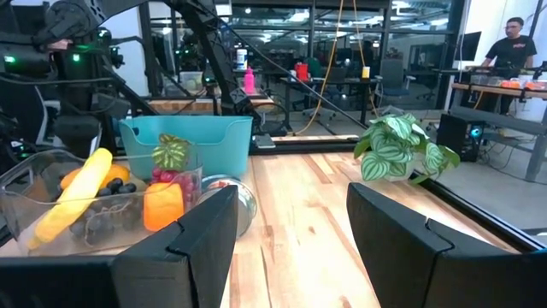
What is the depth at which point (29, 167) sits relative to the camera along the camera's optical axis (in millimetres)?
427

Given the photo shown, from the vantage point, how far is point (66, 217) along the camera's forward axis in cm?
35.8

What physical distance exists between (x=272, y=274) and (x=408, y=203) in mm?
314

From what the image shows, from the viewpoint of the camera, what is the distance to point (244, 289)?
32.2cm

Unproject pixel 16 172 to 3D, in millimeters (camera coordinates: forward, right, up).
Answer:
(402, -372, -29)

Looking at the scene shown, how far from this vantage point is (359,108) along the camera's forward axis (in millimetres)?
4556

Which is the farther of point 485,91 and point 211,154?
point 485,91

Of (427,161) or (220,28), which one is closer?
(427,161)

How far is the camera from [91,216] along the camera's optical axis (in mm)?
370

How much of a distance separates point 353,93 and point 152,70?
333.6 centimetres

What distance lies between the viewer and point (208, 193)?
0.39m

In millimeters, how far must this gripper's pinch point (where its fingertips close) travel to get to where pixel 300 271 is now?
276

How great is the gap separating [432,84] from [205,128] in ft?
16.02

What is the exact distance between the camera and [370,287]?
32.8 cm

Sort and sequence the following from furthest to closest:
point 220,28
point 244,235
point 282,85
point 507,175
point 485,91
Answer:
point 282,85, point 485,91, point 507,175, point 220,28, point 244,235

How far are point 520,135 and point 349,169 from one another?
345.9 cm

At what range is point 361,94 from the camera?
4.47 m

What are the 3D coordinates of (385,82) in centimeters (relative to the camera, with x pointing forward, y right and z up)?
(444.1, 180.5, 111.4)

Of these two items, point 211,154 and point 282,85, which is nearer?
point 211,154

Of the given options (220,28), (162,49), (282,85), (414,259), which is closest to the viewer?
(414,259)

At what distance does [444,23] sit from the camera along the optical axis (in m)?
4.32

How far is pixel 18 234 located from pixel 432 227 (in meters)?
0.47

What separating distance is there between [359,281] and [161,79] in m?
1.97

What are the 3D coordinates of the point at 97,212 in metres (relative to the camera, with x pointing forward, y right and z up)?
(0.371, -0.235, -0.081)

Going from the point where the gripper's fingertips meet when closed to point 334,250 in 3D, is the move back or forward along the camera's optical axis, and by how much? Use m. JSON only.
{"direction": "forward", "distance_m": 0.282}

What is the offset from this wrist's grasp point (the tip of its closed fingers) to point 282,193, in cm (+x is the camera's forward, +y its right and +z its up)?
(44.6, 1.0, -6.3)

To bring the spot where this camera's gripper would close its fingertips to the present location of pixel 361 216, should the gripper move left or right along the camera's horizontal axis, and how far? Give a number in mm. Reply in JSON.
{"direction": "right", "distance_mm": 20}
